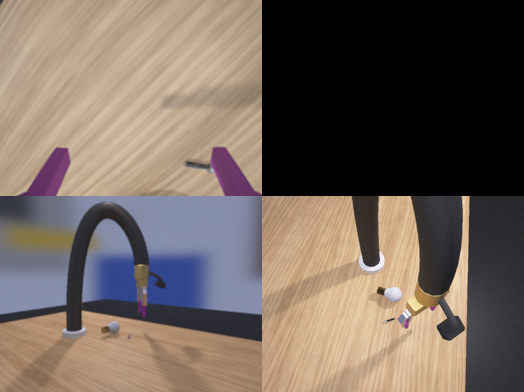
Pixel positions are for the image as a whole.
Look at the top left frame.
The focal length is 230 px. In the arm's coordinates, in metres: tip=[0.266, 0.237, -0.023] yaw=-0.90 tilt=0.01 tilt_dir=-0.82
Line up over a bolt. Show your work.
Bolt: at (199, 165)
Going straight down, the gripper lands at: (138, 108)
Offset right in the picture ≈ 0.057 m
Offset up in the picture ≈ -0.057 m
Picture right, in the arm's axes = (cos(yaw), sin(yaw)) = (cos(-0.90), sin(-0.90)) = (0.622, -0.783)
Picture up, in the arm's axes = (-sin(yaw), cos(yaw)) = (0.783, 0.622)
Move = offset right × picture right + offset up × picture up = 0.057 × (0.622, -0.783) + (-0.057) × (0.783, 0.622) = (-0.009, -0.080) m
Goal = tip + move = (0.266, 0.237) + (-0.009, -0.080) = (0.257, 0.157) m
Length of the move = √((-0.009)² + (-0.080)²) = 0.081 m
Lined up before the move (within 0.02 m)? 0.081 ≥ 0.02, so no
